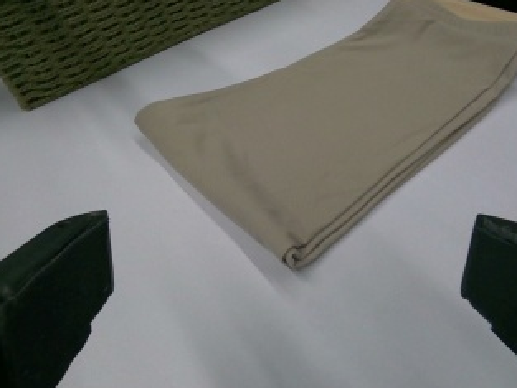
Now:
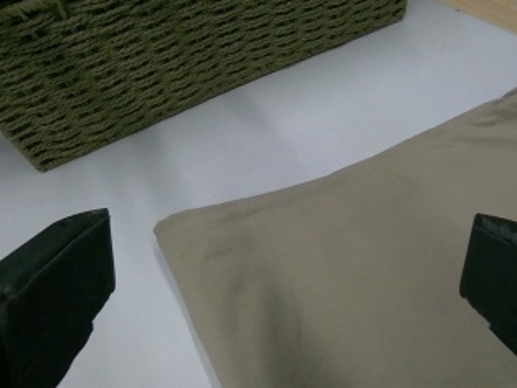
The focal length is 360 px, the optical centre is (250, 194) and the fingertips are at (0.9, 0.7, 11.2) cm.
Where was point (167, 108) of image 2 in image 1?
[128, 56]
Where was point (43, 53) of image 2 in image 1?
[31, 2]
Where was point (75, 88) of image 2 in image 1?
[55, 34]
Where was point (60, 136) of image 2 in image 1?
[43, 76]
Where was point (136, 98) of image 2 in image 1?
[104, 45]
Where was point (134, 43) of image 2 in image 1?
out of view
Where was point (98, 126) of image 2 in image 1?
[74, 69]
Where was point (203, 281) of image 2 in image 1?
[177, 137]
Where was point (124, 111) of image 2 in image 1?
[95, 56]
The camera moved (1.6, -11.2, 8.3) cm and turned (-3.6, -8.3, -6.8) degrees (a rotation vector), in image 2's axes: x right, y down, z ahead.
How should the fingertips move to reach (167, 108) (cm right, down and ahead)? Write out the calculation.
Match in image 1: (128, 56)
Lens distortion: small
Without the rotation = (128, 56) rotated by (3.6, 8.3, 6.8) degrees = (199, 24)
Parallax in y = 24 - 108 = -84 px
Pixels from centre = 24 - 194 = -170 px
Depth = (focal length * move down - pixels from centre * move ahead) / parallax = (360 * (-11.2) - (-170) * 8.3) / (-84) = (-4032 - (-1411)) / (-84) = -2621 / (-84) = 31.2 cm
Right of the camera = (x - centre x) * depth / focal length = (167 - 250) * 31.2 / 360 = -7.2 cm
Down from the camera = (y - centre y) * depth / focal length = (108 - 194) * 31.2 / 360 = -7.5 cm
Offset = (right, down, depth) - fingertips = (-7.2, -7.5, 31.2) - (0.9, 0.7, 11.2) = (-8.1, -8.2, 20.0) cm
Between the fingers? no
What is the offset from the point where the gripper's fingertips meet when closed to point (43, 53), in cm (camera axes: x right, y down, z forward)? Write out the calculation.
Match in image 1: (31, 2)
Lens distortion: small
Without the rotation = (31, 2) rotated by (3.6, 8.3, 6.8) degrees = (114, -34)
Parallax in y = -34 - 53 = -87 px
Pixels from centre = -34 - 194 = -228 px
Depth = (focal length * move down - pixels from centre * move ahead) / parallax = (360 * (-11.2) - (-228) * 8.3) / (-87) = (-4032 - (-1892.4)) / (-87) = -2139.6 / (-87) = 24.6 cm
Right of the camera: about -14.3 cm
Down from the camera: about -9.7 cm
Offset = (right, down, depth) - fingertips = (-14.3, -9.7, 24.6) - (0.9, 0.7, 11.2) = (-15.2, -10.4, 13.4) cm
Between the fingers? no
